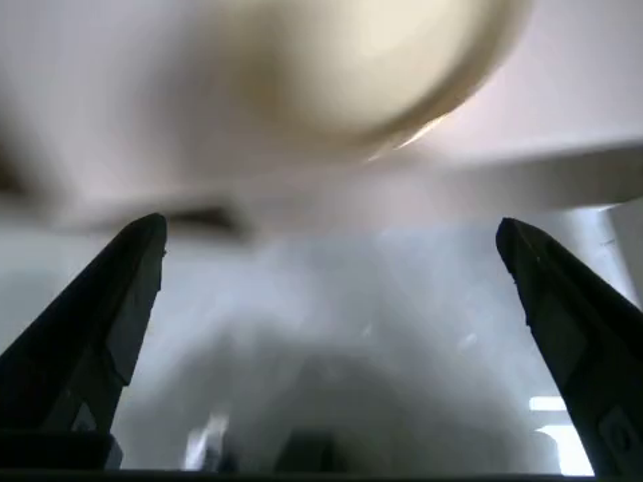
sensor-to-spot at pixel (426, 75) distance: 19.9 cm
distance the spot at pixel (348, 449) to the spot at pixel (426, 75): 55.7 cm
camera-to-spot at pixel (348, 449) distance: 61.6 cm
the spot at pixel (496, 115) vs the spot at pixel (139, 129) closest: the spot at pixel (496, 115)
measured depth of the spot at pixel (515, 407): 57.0 cm
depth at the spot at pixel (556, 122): 18.2 cm
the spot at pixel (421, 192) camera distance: 44.7 cm
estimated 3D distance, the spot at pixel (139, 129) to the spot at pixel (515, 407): 55.7 cm
